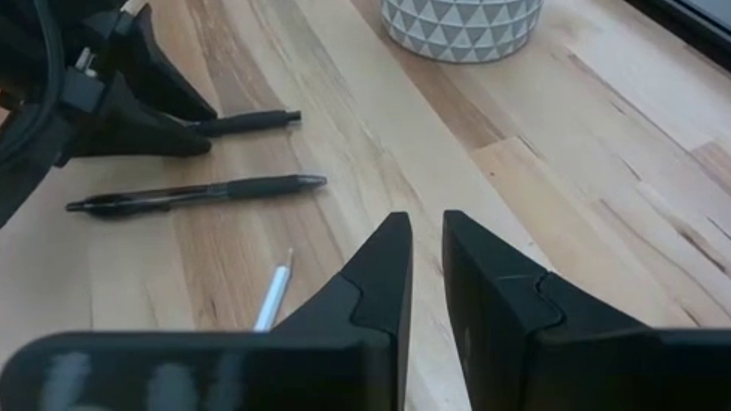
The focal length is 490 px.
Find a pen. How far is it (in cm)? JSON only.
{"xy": [124, 204], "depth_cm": 26.6}
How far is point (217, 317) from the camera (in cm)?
23.2
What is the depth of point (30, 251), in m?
0.254
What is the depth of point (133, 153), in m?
0.279
